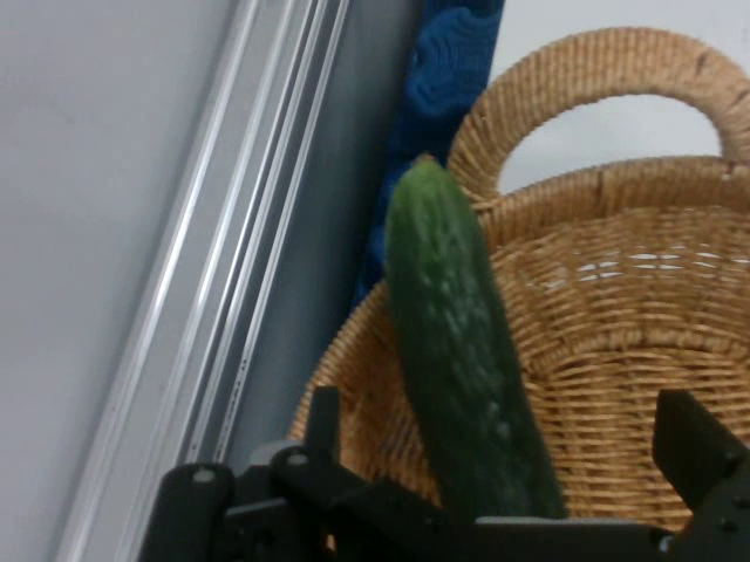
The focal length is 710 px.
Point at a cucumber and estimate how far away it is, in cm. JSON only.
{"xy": [490, 463], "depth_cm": 21.4}
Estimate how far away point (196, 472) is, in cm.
12.2
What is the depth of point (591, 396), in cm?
28.9
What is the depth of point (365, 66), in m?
0.685
